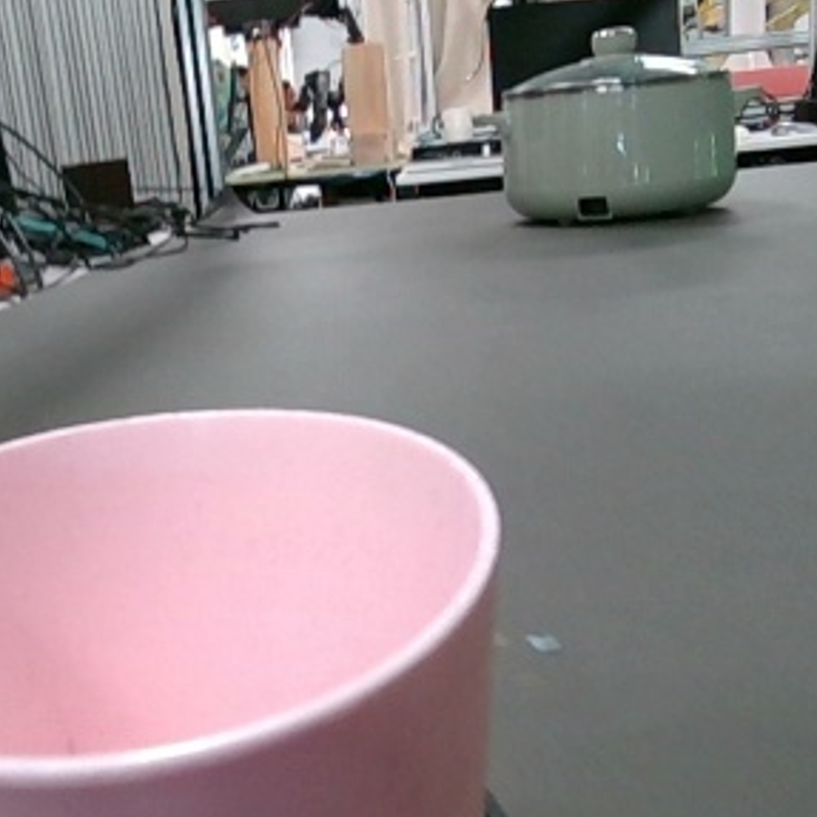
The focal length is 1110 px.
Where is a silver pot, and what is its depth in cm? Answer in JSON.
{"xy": [622, 135], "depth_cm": 110.7}
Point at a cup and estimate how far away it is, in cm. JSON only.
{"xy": [135, 684], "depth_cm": 14.1}
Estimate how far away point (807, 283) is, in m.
0.69
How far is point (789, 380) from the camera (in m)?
0.48
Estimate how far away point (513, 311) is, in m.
0.72
